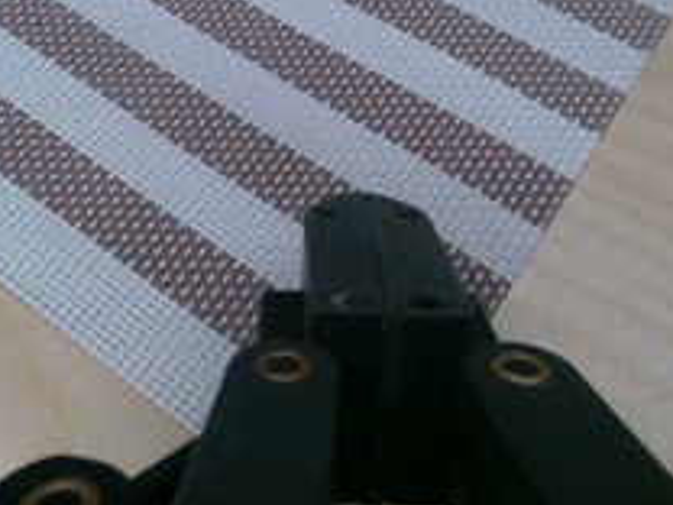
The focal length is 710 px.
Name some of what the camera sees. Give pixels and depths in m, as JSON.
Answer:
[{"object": "mat", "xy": [140, 21], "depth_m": 0.138}]

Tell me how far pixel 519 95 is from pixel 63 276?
0.296 ft

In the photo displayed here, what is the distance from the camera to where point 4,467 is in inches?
4.15

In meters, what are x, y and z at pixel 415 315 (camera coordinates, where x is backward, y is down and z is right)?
(-0.074, 0.006, 0.008)

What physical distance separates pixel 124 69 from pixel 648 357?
0.349 ft

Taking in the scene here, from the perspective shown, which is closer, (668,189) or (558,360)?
(558,360)

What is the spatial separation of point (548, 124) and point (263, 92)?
0.177 ft

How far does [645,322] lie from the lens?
0.119 metres

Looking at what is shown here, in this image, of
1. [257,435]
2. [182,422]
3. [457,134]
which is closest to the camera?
[257,435]

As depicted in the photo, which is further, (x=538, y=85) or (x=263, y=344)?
(x=538, y=85)

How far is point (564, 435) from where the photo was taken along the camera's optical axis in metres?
0.062

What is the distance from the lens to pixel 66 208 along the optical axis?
0.399 feet

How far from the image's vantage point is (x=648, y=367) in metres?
0.116

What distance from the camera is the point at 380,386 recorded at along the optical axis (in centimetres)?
7.6

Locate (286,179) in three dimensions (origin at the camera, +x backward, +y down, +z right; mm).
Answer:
(-126, -13, -9)

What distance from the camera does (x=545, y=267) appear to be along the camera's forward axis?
0.122 metres

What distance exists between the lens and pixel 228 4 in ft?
0.462
